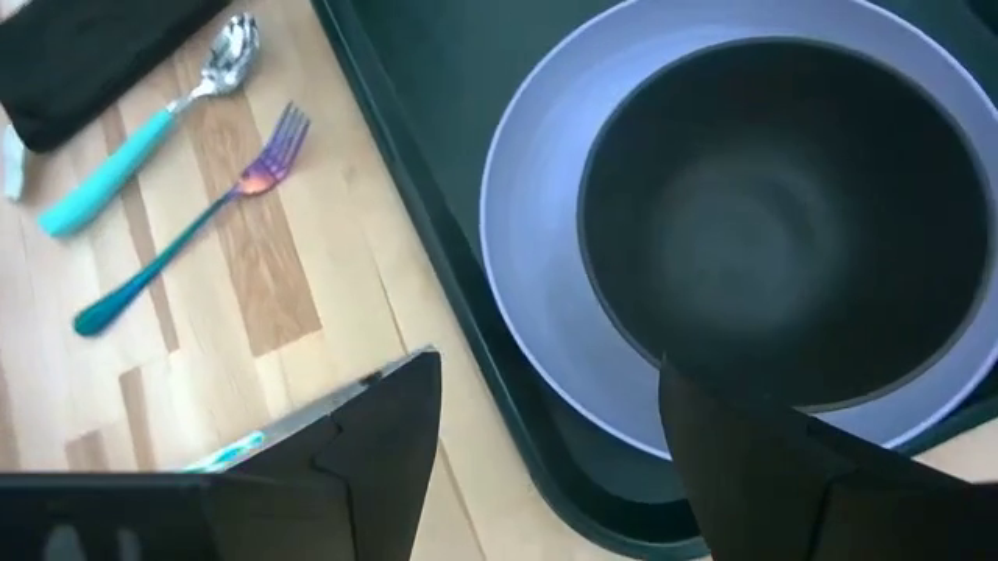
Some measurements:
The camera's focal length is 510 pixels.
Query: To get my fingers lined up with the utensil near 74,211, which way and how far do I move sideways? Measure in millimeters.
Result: The sideways correction needed to align the end effector with the utensil near 74,211 is 288 mm left.
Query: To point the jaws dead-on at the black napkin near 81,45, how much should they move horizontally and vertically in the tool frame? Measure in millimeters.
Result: The planar move that aligns the end effector with the black napkin near 81,45 is 310 mm left and 89 mm up.
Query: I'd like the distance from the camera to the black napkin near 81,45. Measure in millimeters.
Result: The estimated depth of the black napkin near 81,45 from the camera is 360 mm.
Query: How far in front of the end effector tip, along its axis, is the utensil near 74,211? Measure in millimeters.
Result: Measured along the approach axis, the fingertips are short of the utensil near 74,211 by 227 mm.
